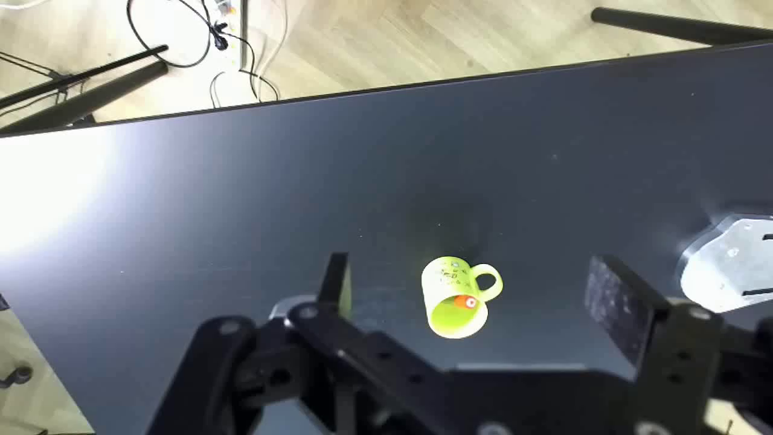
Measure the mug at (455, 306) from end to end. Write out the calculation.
True size: about 11.9 cm
Endpoints: (448, 338), (467, 262)
Size in pixels = sqrt((467 - 448)^2 + (338 - 262)^2) = 78 px
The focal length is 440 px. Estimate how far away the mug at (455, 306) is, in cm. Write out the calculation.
Distance from the camera = focal length * true size / size in pixels = 440 * 11.9 / 78 = 67.1 cm
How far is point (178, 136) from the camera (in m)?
0.597
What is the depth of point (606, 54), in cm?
133.2
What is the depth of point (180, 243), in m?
0.675
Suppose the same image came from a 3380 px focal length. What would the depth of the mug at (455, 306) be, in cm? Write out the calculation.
Distance from the camera = focal length * true size / size in pixels = 3380 * 11.9 / 78 = 515.7 cm
